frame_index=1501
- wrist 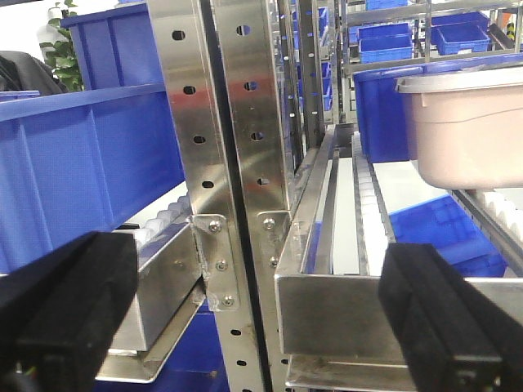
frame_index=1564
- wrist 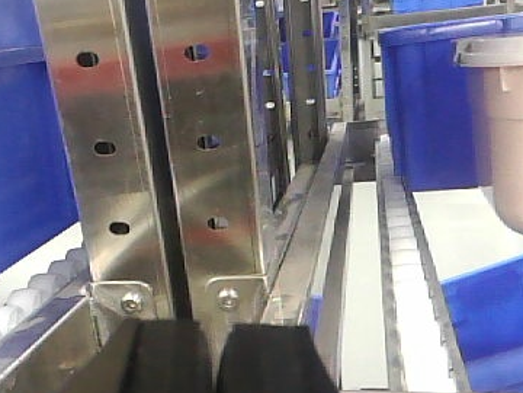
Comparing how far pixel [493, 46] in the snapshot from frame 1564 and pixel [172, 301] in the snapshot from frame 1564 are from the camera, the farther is pixel [493, 46] in the snapshot from frame 1564.
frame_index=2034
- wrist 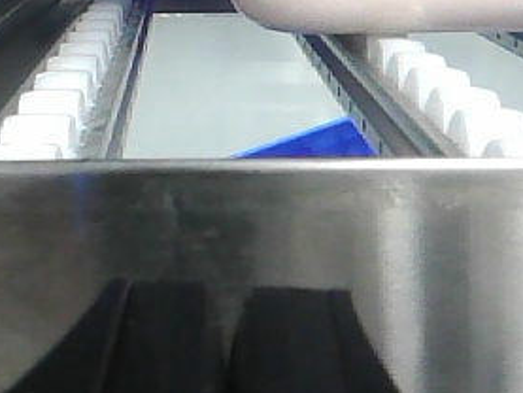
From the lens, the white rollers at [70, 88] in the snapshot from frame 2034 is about 43.1 cm away.
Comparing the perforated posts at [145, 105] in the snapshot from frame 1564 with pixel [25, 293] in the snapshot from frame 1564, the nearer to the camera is the perforated posts at [145, 105] in the snapshot from frame 1564.
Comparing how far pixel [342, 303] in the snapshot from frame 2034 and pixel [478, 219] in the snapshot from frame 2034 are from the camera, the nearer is pixel [342, 303] in the snapshot from frame 2034.
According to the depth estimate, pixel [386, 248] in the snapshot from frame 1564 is 54.5 cm from the camera.
